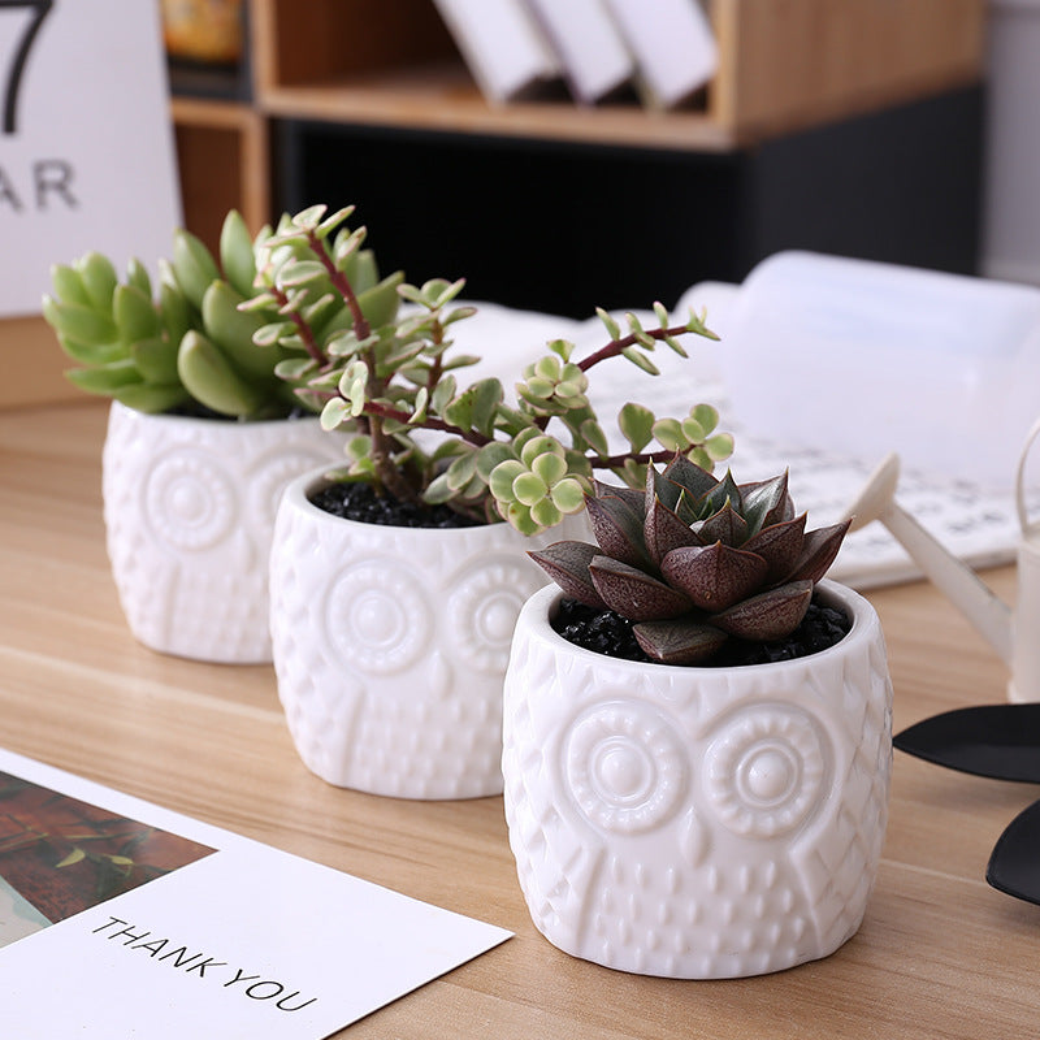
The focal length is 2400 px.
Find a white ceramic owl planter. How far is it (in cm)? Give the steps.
Position in the image: (697, 800)
Edge pixels: (506, 796), (884, 800)
Size in the image = sqrt((884 - 506)**2 + (800 - 796)**2) = 378 px
Actual size ~ 7.6 cm
Distance from the camera = focal length * actual size / size in the image = 2400 * 7.6 / 378 = 48.3 cm
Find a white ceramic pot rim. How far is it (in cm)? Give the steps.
Position in the image: (824, 588)
Edge pixels: (531, 632), (866, 632)
Size in the image = 866 - 531 = 335 px
Actual size ~ 7.0 cm
Distance from the camera = focal length * actual size / size in the image = 2400 * 7.0 / 335 = 50.1 cm
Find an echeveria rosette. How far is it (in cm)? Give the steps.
Position in the image: (697, 562)
Edge pixels: (531, 554), (832, 559)
Size in the image = sqrt((832 - 531)**2 + (559 - 554)**2) = 301 px
Actual size ~ 6.0 cm
Distance from the camera = focal length * actual size / size in the image = 2400 * 6.0 / 301 = 47.8 cm
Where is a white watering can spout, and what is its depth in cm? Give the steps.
Position in the image: (936, 560)
Edge pixels: (869, 480), (1038, 698)
Size in the image = sqrt((1038 - 869)**2 + (698 - 480)**2) = 276 px
Actual size ~ 6.9 cm
Distance from the camera = focal length * actual size / size in the image = 2400 * 6.9 / 276 = 60.0 cm
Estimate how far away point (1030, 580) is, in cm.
58.4
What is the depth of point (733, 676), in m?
0.472
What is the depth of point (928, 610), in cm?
69.1
